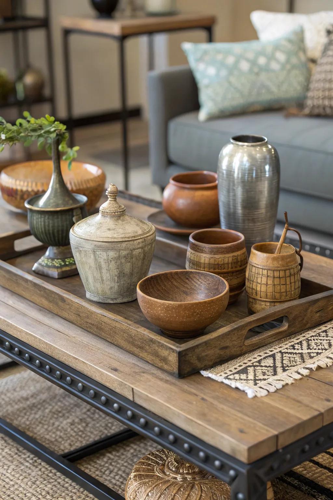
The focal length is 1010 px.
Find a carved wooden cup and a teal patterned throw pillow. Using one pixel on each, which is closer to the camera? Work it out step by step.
Carved wooden cup: pixel (219, 257), depth ≈ 194.3 cm
Teal patterned throw pillow: pixel (248, 75), depth ≈ 355.3 cm
Depths: 194.3 < 355.3
Closer: carved wooden cup
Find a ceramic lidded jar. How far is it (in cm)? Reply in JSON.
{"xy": [112, 251], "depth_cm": 188.5}
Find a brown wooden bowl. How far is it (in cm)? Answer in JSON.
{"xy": [182, 300], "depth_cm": 186.5}
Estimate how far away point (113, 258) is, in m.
1.89
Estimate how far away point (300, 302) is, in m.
1.86
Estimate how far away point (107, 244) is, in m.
1.88
